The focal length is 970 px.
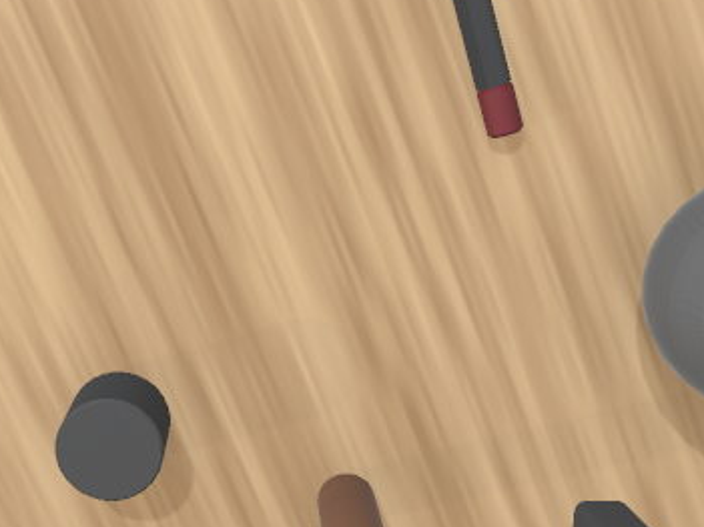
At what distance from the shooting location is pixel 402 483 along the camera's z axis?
0.312 m

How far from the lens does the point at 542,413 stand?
0.312m

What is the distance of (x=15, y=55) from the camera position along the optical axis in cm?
27.3

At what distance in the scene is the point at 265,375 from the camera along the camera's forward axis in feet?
0.986

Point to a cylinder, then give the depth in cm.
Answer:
(113, 437), 27.3 cm

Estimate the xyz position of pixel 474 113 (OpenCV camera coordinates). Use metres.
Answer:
(0.034, -0.043, 0.290)

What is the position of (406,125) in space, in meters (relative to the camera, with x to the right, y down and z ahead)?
(0.015, -0.040, 0.289)

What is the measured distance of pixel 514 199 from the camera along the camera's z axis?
0.974 ft

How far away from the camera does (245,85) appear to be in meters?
0.282

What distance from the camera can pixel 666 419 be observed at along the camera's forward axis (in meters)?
0.316

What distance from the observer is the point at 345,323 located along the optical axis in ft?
0.983
